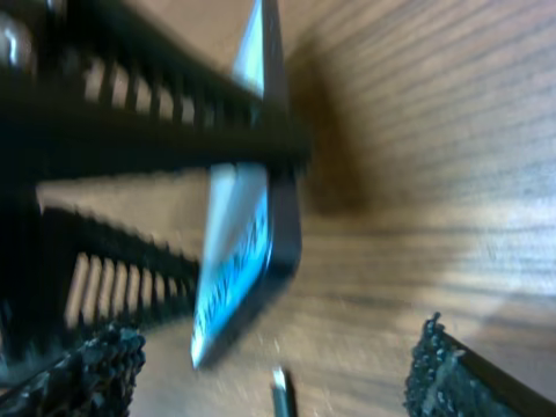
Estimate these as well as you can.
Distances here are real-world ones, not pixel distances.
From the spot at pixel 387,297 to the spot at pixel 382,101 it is 8.9cm.
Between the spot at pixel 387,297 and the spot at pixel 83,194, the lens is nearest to the spot at pixel 387,297.
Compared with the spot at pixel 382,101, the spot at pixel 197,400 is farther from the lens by 6.7cm.
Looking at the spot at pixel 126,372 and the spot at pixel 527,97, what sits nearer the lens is the spot at pixel 126,372.
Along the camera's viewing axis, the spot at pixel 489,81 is 14.4cm out.
